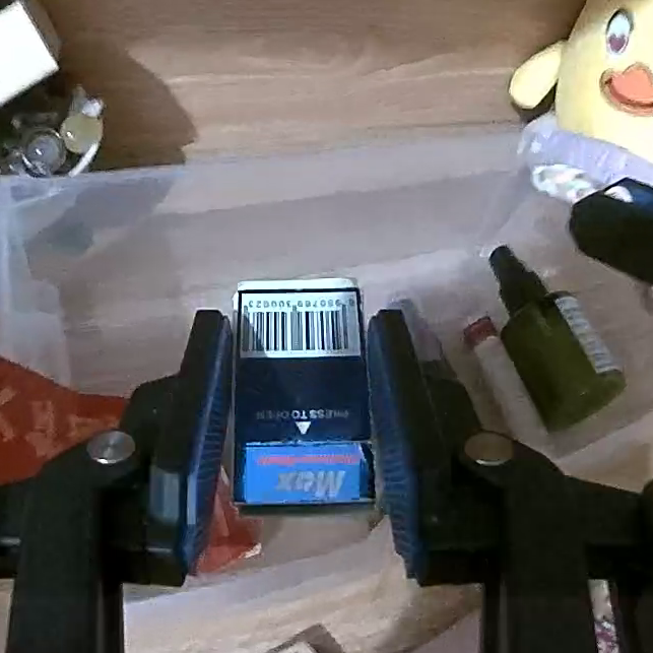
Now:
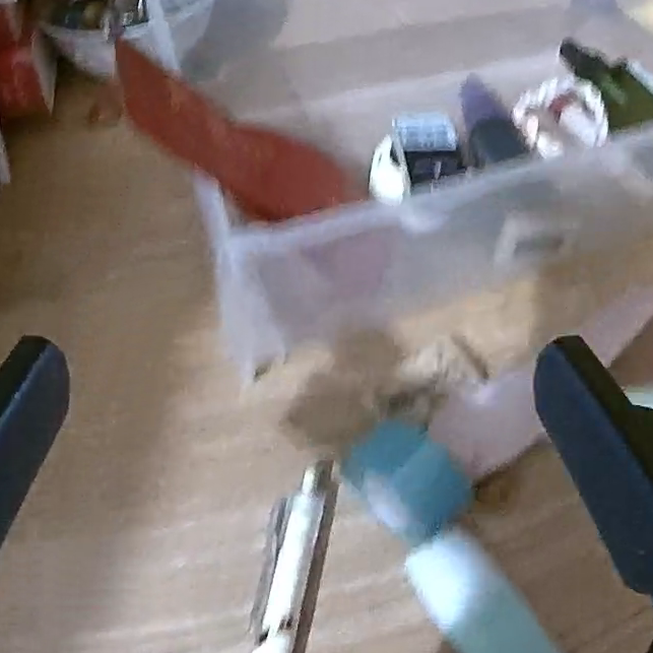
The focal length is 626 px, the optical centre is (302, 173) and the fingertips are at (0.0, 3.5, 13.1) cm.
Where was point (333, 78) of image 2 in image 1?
[225, 268]
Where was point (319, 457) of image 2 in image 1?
out of view
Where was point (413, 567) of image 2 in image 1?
out of view
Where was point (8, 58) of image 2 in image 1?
out of view
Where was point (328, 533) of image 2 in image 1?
out of view
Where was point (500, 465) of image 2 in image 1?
out of view
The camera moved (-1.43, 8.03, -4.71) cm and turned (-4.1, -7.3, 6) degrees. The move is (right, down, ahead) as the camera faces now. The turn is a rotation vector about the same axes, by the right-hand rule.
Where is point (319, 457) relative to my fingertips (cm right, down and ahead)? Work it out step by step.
Same point in image 1: out of view, so can't triangulate
Depth by eye: about 19.8 cm
Right of the camera: about 0.6 cm
Down from the camera: about 9.7 cm
Offset = (right, down, depth) - fingertips = (0.6, 9.7, 19.8) - (0.0, 3.5, 13.1) = (0.6, 6.2, 6.7) cm
Between the fingers? no
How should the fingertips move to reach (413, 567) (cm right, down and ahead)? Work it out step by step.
Same point in image 1: out of view, so can't triangulate
Depth by eye: about 15.9 cm
Right of the camera: about 3.4 cm
Down from the camera: about 11.8 cm
Offset = (right, down, depth) - fingertips = (3.4, 11.8, 15.9) - (0.0, 3.5, 13.1) = (3.4, 8.3, 2.8) cm
Between the fingers? no
